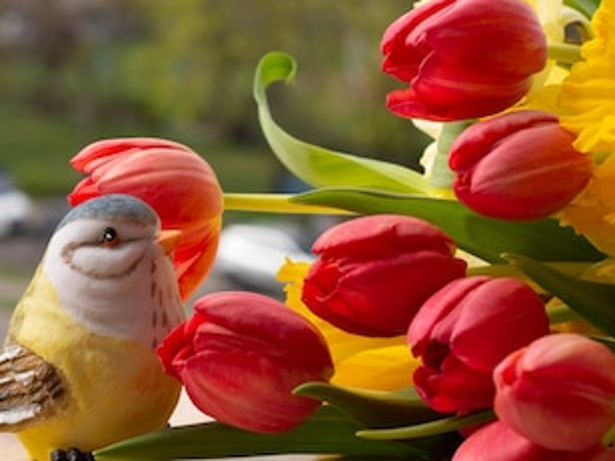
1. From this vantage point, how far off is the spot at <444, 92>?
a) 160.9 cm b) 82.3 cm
b
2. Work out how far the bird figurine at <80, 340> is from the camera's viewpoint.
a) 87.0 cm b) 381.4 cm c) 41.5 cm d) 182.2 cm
a
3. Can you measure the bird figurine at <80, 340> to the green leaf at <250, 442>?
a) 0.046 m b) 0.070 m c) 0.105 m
b
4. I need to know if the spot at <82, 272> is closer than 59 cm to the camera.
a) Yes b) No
b
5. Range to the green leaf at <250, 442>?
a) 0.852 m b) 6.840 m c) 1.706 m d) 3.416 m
a
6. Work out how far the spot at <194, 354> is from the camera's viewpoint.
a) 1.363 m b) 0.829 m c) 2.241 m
b
